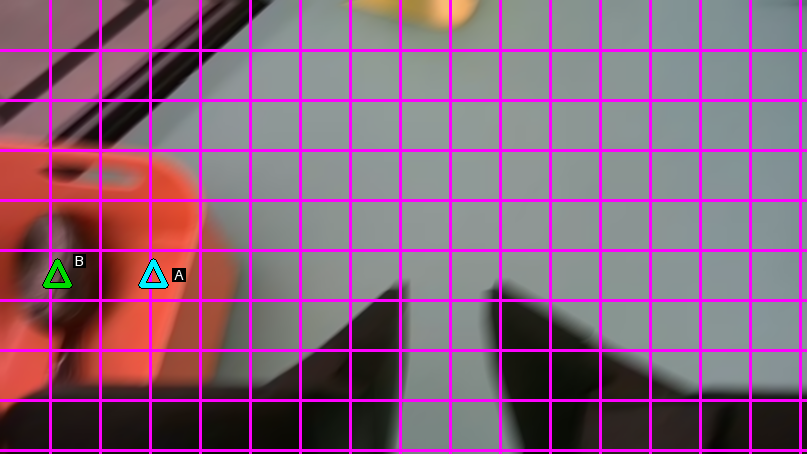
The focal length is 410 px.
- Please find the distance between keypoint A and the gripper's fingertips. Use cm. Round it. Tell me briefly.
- 21 centimeters away.
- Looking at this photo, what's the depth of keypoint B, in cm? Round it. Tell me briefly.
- Somewhere near 22 centimeters.
